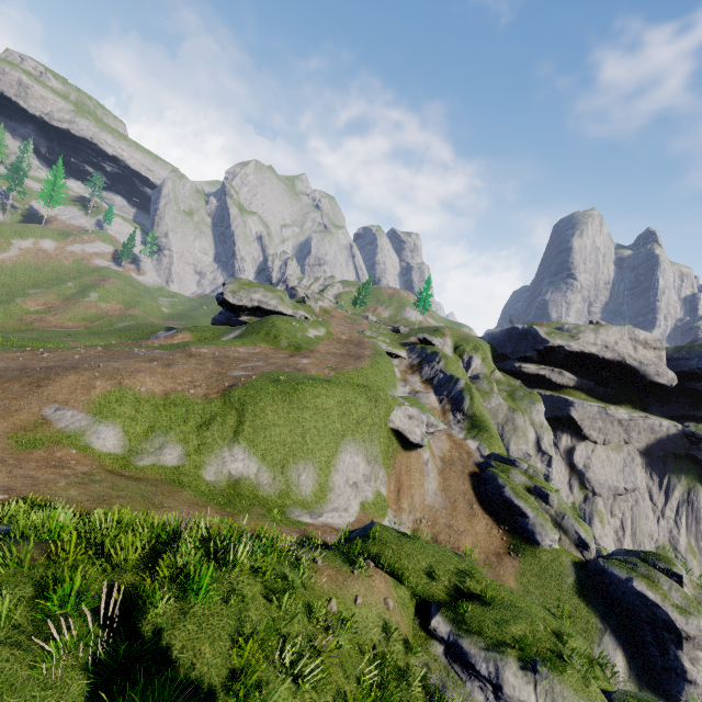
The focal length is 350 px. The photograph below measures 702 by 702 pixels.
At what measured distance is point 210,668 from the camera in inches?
246

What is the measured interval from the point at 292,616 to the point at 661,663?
2216 cm

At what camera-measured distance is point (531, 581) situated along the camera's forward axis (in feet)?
69.8

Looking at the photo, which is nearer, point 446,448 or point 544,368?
point 446,448

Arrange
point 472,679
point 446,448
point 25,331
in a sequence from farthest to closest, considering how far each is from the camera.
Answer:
point 25,331 > point 446,448 > point 472,679

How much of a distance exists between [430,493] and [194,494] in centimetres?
1621

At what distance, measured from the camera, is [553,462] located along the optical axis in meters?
43.1

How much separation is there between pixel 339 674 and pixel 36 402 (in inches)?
725

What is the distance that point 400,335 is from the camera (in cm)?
6372

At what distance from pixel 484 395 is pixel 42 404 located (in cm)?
4650

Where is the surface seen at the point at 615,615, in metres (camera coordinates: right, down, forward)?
(15.05, 15.05, 19.94)

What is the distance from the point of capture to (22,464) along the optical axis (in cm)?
1380

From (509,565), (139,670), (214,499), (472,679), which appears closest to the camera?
(139,670)

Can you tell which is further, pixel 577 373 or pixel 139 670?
pixel 577 373

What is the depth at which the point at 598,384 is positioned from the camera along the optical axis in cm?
5731

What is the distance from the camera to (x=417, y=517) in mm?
23750

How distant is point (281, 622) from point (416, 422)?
1871 cm

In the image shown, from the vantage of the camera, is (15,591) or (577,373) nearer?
(15,591)

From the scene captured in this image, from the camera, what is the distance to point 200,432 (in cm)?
1975

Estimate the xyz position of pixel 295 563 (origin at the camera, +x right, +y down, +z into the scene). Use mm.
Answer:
(-1516, 5811, 9609)

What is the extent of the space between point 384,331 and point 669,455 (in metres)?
45.7

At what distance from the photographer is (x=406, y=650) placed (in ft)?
34.1

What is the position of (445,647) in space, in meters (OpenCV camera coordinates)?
(2.86, 8.95, 10.59)
